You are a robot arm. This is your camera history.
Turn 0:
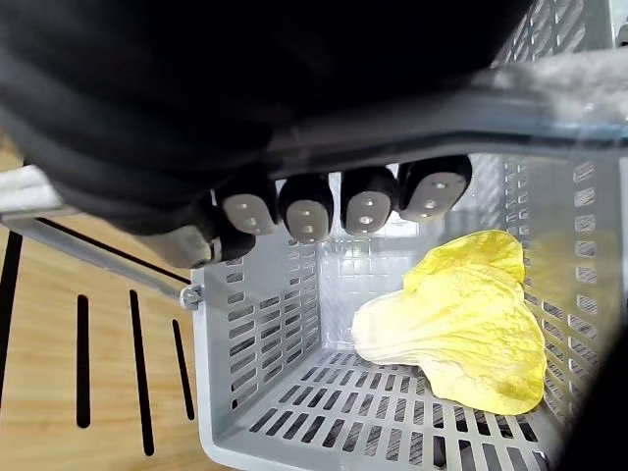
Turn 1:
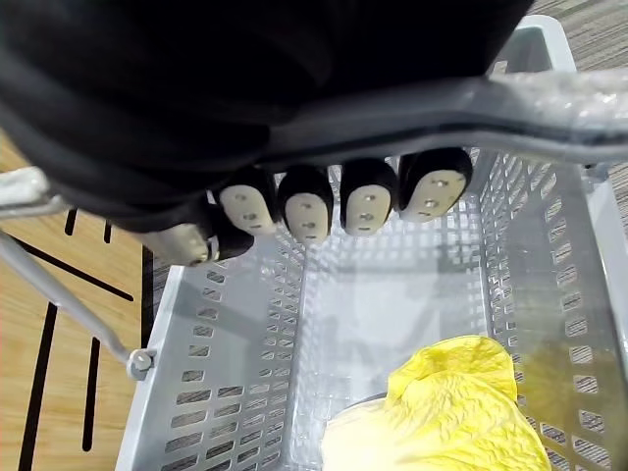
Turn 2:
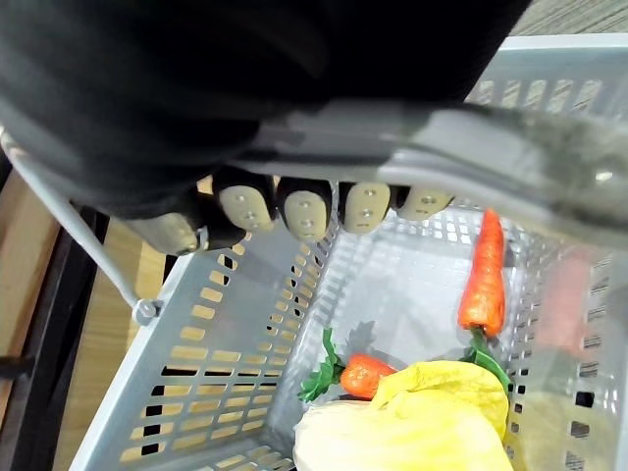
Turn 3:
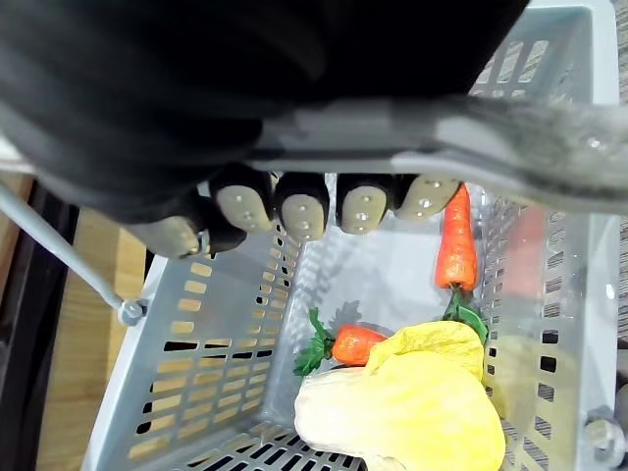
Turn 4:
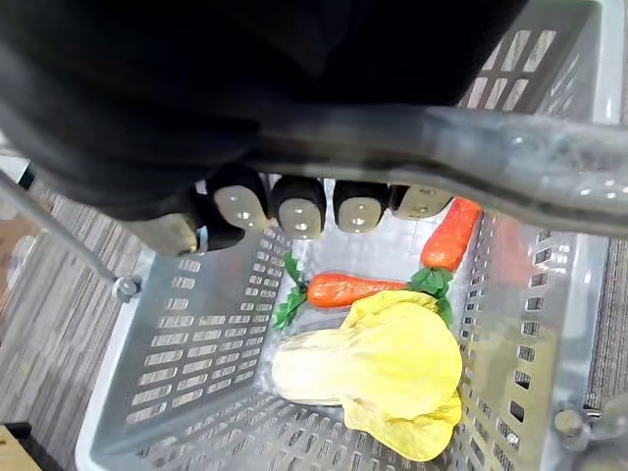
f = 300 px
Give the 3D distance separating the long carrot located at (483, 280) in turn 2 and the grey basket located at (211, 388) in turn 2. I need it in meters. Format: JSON {"result_m": 0.273}
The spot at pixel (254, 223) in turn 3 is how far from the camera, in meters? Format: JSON {"result_m": 0.087}
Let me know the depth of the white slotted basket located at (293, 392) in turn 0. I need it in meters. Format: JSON {"result_m": 0.281}
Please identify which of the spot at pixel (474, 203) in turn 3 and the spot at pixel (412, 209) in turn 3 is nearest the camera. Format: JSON {"result": "spot at pixel (412, 209) in turn 3"}
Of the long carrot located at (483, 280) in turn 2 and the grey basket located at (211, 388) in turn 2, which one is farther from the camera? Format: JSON {"result": "long carrot"}
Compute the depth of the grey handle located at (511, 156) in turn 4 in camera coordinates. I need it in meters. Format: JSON {"result_m": 0.050}
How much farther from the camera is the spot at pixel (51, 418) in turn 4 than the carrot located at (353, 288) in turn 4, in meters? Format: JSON {"result_m": 0.404}
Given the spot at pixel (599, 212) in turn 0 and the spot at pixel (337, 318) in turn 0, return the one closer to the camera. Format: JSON {"result": "spot at pixel (599, 212) in turn 0"}
